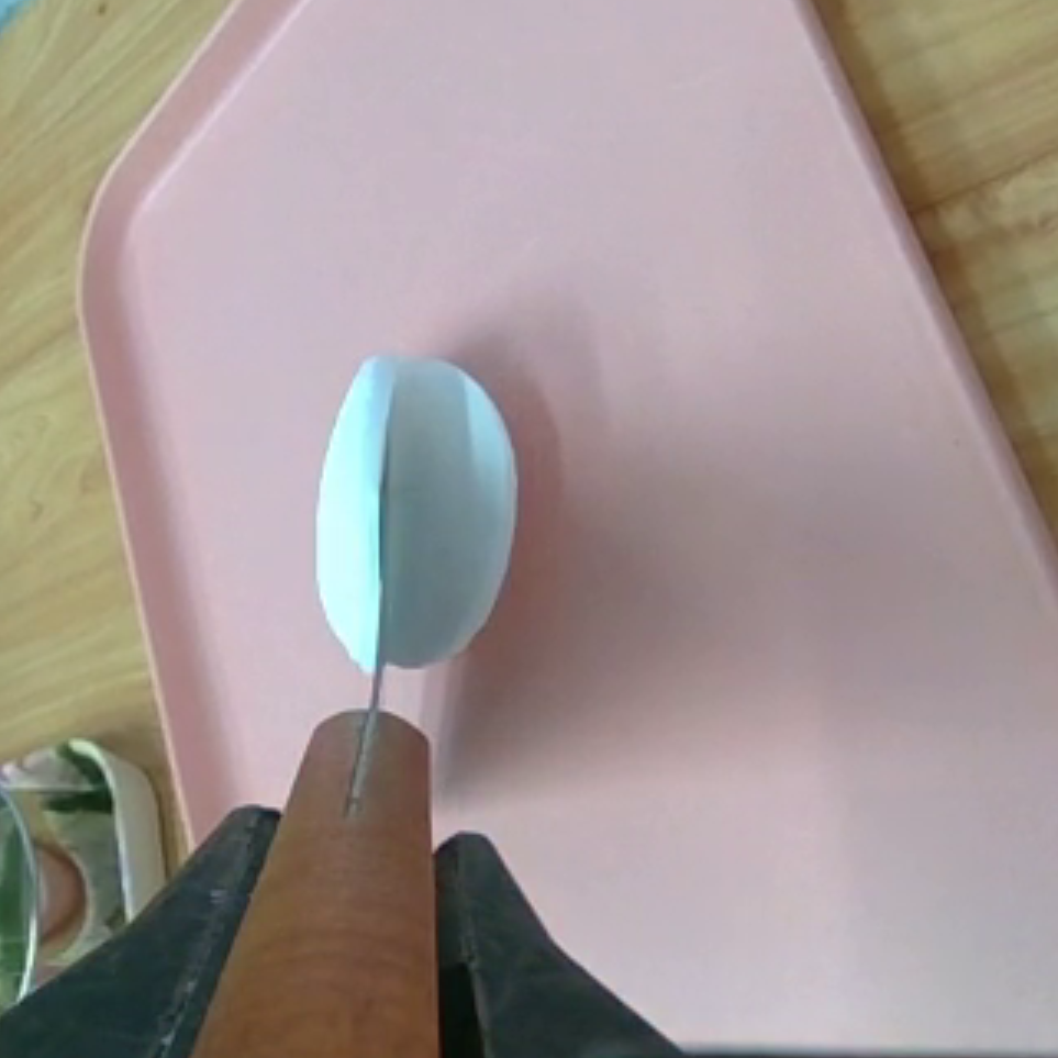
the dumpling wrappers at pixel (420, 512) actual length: 6 centimeters
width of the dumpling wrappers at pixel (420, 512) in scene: 4 centimeters
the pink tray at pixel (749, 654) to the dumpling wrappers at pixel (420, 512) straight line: 7 centimeters
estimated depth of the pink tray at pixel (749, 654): 25 centimeters
